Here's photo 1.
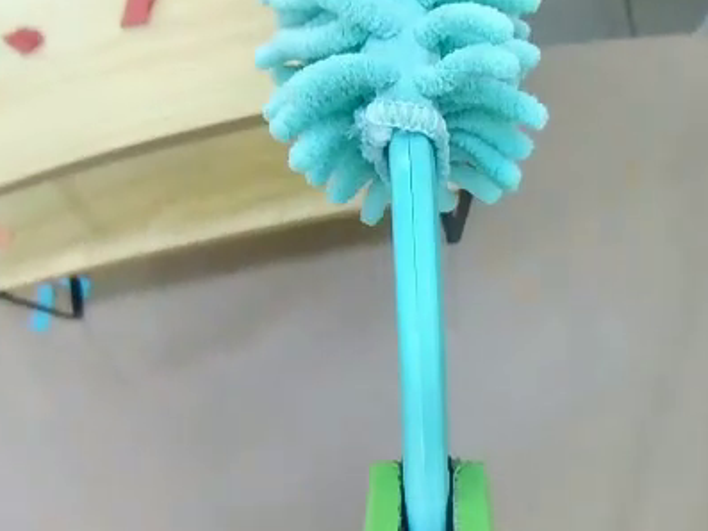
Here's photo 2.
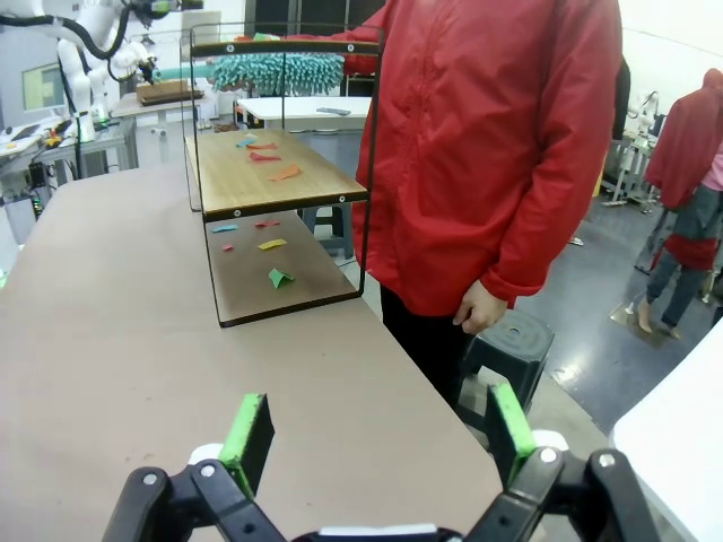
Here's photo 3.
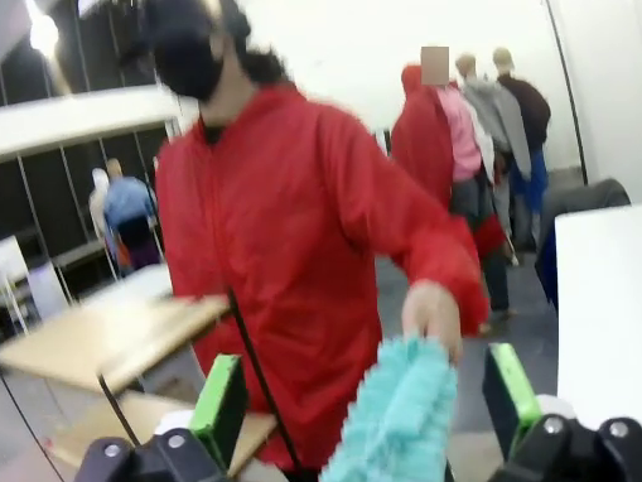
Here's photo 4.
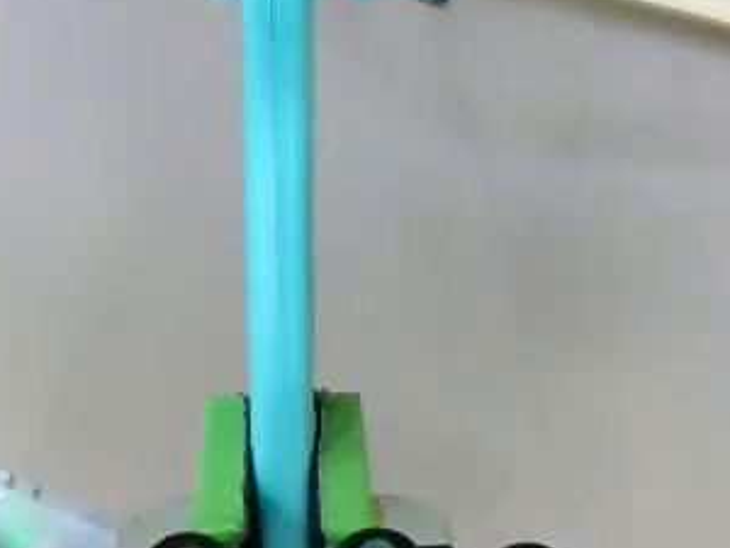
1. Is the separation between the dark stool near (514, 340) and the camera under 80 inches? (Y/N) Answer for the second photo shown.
Y.
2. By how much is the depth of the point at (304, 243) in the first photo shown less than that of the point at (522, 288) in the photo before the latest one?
79.1 inches.
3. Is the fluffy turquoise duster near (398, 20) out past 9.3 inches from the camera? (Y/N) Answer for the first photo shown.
N.
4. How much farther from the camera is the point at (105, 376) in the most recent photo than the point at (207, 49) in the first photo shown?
10.8 inches.
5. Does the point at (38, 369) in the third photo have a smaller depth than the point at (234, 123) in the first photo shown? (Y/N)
N.
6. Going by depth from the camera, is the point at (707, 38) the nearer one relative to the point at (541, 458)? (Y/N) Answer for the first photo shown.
N.
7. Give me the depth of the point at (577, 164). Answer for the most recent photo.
Approx. 20.0 inches.
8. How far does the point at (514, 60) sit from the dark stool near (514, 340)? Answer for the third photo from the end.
Approx. 35.2 inches.
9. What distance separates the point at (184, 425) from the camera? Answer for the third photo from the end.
Approx. 14.6 inches.
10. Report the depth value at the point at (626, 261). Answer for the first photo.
Approx. 24.3 inches.
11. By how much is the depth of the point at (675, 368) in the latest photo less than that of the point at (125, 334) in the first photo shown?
5.0 inches.
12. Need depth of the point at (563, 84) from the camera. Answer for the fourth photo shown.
Approx. 19.8 inches.
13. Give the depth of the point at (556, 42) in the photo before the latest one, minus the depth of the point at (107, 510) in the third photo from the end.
100.6 inches.
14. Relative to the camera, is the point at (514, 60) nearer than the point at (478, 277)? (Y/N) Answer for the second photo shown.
Y.
